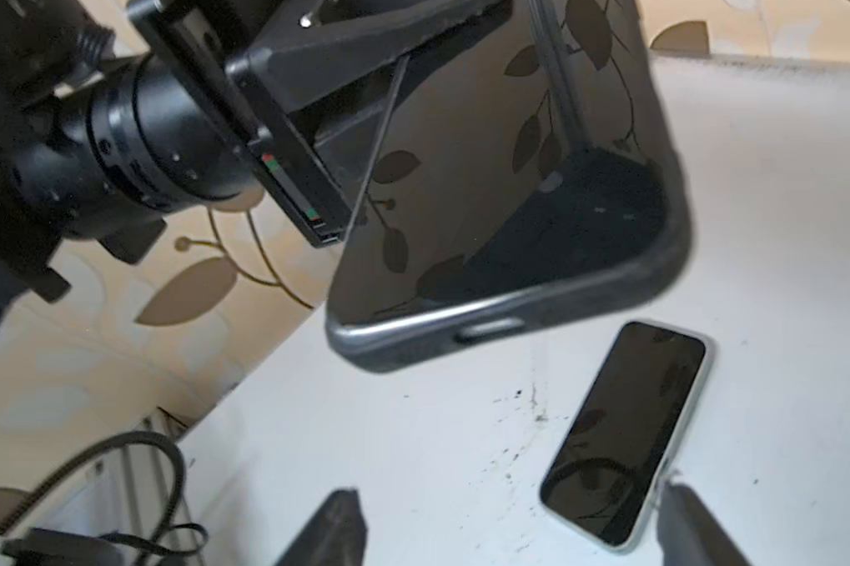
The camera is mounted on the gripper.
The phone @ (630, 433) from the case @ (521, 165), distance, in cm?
31.8 cm
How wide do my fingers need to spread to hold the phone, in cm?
7.2 cm
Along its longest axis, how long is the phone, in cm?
14.9 cm
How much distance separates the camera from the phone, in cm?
38.4 cm
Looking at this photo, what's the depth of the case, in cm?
11.8 cm
